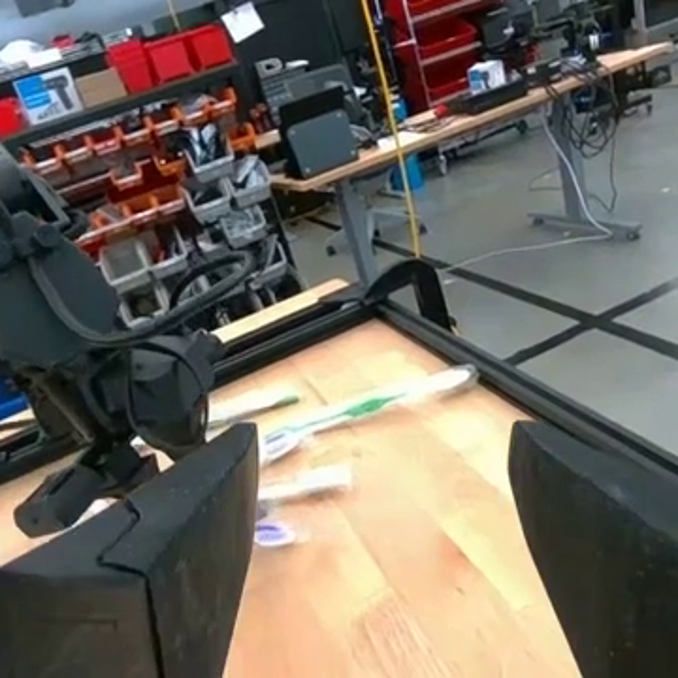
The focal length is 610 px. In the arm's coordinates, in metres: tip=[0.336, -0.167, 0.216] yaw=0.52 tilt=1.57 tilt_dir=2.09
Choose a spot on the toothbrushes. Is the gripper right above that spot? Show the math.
Toothbrushes: at (339, 415)
Spot straight below the gripper: below the picture
Offset right in the picture ≈ -0.048 m
Offset up in the picture ≈ 0.373 m
Picture right, in the arm's axes = (cos(yaw), sin(yaw)) = (cos(0.52), sin(0.52)) = (0.868, 0.497)
Picture up, in the arm's axes = (-sin(yaw), cos(yaw)) = (-0.497, 0.868)
Move = offset right × picture right + offset up × picture up = -0.048 × (0.868, 0.497) + 0.373 × (-0.497, 0.868) = (-0.227, 0.300) m
Target = tip + move = (0.336, -0.167) + (-0.227, 0.300) = (0.109, 0.133) m
Distance to move = √((-0.227)² + 0.300²) = 0.376 m
Lined up (within 0.02 m)? 0.376 ≥ 0.02, so no
